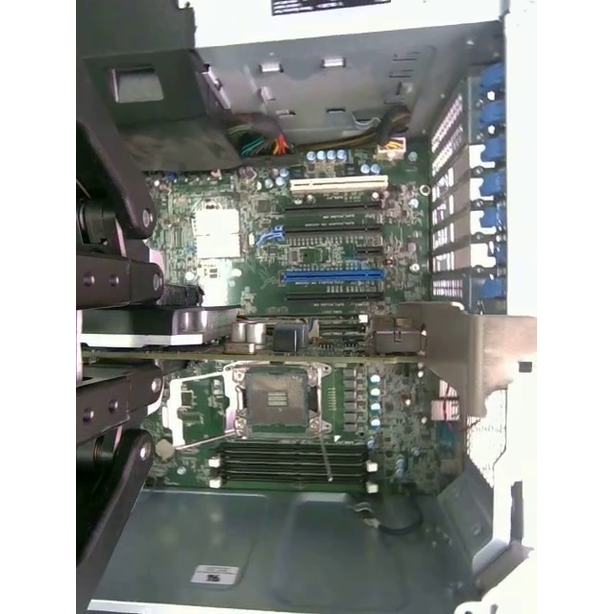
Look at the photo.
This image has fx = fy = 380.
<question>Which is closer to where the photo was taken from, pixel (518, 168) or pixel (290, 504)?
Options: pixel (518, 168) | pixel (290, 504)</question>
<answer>pixel (518, 168)</answer>
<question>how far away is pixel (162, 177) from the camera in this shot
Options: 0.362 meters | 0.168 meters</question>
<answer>0.362 meters</answer>
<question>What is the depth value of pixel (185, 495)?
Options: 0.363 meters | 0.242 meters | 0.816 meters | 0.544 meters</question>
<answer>0.363 meters</answer>
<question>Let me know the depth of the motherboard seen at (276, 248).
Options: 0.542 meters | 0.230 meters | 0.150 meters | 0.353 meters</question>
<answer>0.353 meters</answer>
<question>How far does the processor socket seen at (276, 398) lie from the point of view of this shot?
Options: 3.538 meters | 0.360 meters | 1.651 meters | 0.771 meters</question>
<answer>0.360 meters</answer>
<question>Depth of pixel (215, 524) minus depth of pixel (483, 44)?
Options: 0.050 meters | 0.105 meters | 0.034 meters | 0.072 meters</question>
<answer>0.105 meters</answer>
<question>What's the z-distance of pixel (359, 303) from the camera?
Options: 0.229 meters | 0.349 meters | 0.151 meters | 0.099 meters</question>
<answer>0.349 meters</answer>
